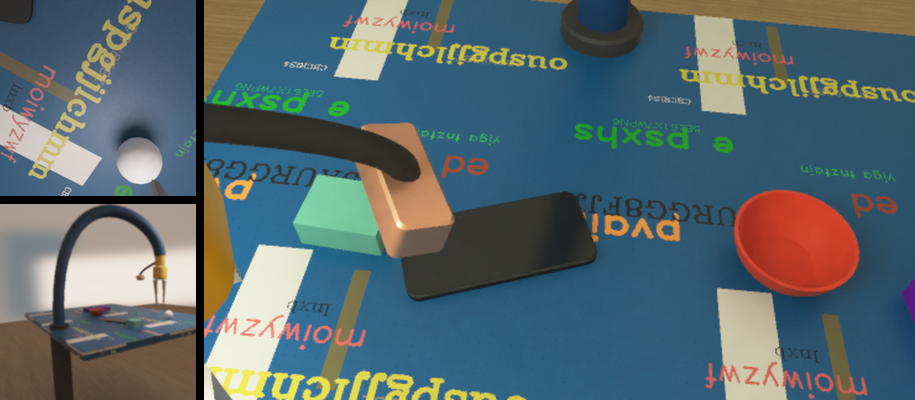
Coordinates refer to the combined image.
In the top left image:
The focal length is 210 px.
- Say the depth of pixel <101, 61>.
A: 17 inches
B: 36 inches
C: 8 inches
- C: 8 inches
- For this image, determine the depth of pixel <123, 36>.
A: 8 inches
B: 11 inches
- A: 8 inches
- Let me know the depth of the ball @ <139, 160>.
A: 7 inches
B: 5 inches
- A: 7 inches
- I need to know: is pixel <108, 181> nearer the camera than pixel <150, 173> is?
A: Yes
B: No
- B: No
- What depth would a depth sensor at the camera report for pixel <77, 150>?
A: 9 inches
B: 4 inches
- A: 9 inches
- Find the depth of pixel <144, 60>.
A: 8 inches
B: 15 inches
- A: 8 inches
- What's the z-distance of pixel <132, 46> from the camera?
A: 16 inches
B: 8 inches
- B: 8 inches
